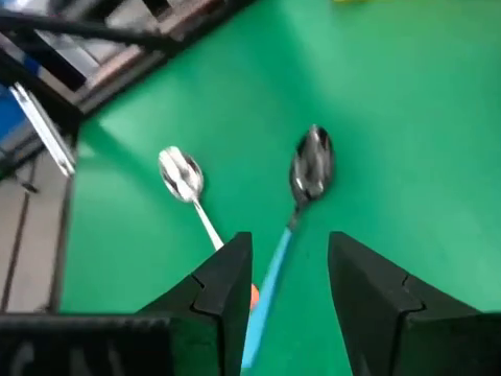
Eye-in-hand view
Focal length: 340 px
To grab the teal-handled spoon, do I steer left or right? right
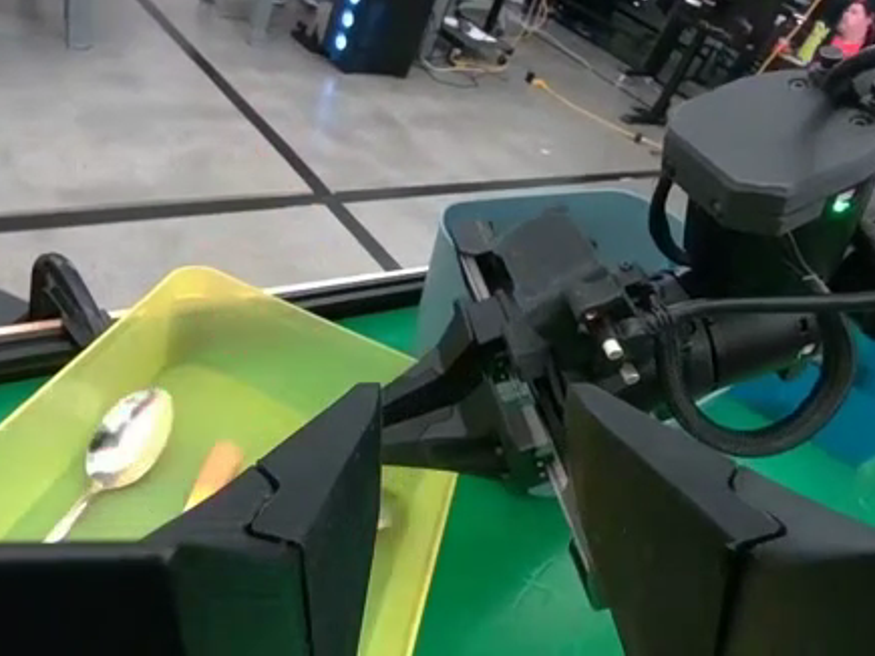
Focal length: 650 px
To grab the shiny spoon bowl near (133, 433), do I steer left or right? left
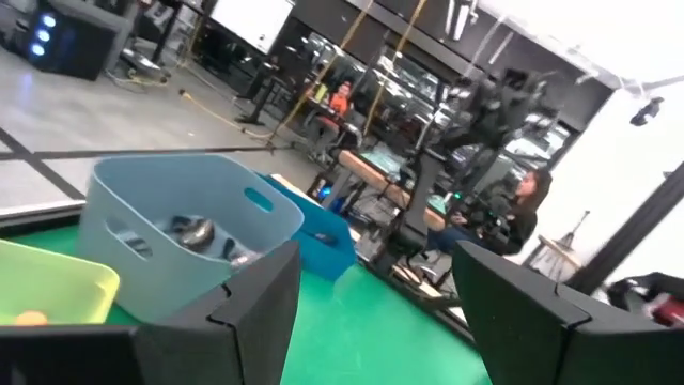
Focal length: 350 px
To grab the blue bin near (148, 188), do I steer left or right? left
